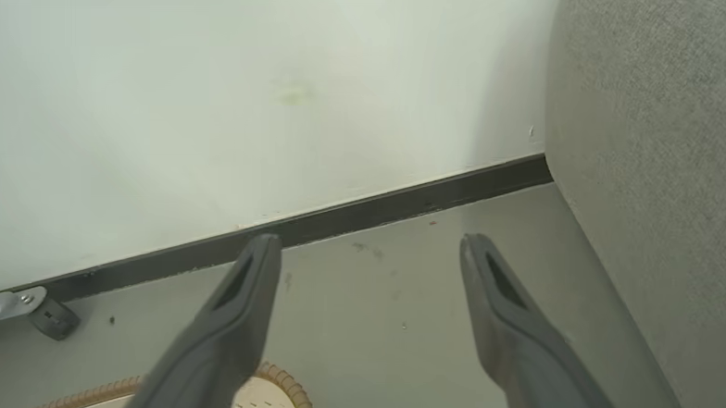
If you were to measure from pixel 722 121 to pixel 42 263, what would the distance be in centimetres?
76.4

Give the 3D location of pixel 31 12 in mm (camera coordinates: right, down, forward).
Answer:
(-294, -170, 420)

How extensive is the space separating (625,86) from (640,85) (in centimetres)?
1.5

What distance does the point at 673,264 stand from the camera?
234 mm

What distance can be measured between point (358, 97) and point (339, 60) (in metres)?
0.044

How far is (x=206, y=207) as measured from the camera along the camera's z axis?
0.581 meters

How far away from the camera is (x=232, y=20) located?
0.429 meters

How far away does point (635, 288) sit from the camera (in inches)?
11.24

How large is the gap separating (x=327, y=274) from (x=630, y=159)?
390 mm

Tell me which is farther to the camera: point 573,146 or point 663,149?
point 573,146

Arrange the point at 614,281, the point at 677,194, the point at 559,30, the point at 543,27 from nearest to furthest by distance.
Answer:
the point at 677,194 < the point at 614,281 < the point at 559,30 < the point at 543,27

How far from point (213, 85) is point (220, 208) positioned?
16.9 centimetres

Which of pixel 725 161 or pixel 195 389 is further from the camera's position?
pixel 725 161

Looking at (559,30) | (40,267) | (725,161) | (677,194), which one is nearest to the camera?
(725,161)

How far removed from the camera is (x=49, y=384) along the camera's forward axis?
0.589m

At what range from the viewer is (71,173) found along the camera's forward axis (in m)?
0.541

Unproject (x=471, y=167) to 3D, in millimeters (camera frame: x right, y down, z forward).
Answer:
(133, -44, 545)

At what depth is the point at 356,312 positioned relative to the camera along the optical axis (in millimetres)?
521

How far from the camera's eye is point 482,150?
52.8cm

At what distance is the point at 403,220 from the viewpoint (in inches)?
23.25

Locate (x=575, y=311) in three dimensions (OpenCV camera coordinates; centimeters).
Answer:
(21.3, 10.7, 43.3)

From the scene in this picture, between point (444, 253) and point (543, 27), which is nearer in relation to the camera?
point (543, 27)

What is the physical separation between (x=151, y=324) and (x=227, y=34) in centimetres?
39.3
